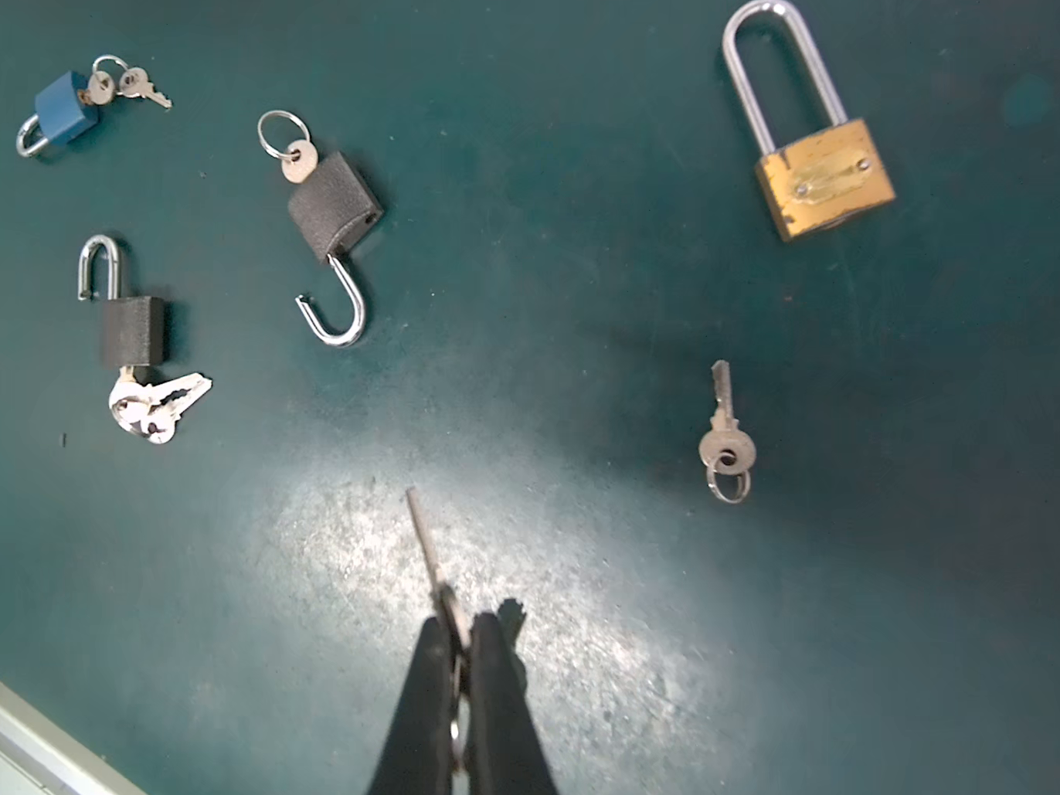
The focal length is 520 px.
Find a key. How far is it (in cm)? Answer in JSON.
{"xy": [134, 85], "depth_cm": 24.4}
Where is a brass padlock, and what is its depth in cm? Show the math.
Position in the image: (824, 178)
Edge pixels: (752, 1), (841, 223)
Apparent size = √((841 - 752)² + (223 - 1)²) = 239 px
Real size ≈ 7.6 cm
Distance = focal length × real size / apparent size = 520 × 7.6 / 239 = 16.5 cm
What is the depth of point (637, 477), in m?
0.179
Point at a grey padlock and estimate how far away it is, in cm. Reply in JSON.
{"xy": [134, 314], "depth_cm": 22.6}
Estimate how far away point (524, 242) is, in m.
0.193
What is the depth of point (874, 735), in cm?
15.7
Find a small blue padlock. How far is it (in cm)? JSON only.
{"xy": [67, 114], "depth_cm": 24.3}
